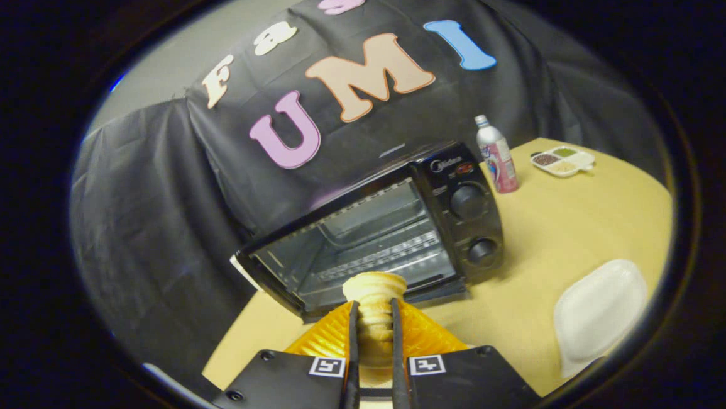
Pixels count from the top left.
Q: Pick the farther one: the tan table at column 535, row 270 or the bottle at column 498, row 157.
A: The bottle.
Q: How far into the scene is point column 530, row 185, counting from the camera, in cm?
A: ~36.4 centimetres.
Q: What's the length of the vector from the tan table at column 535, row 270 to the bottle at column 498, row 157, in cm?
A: ~27.8 centimetres.
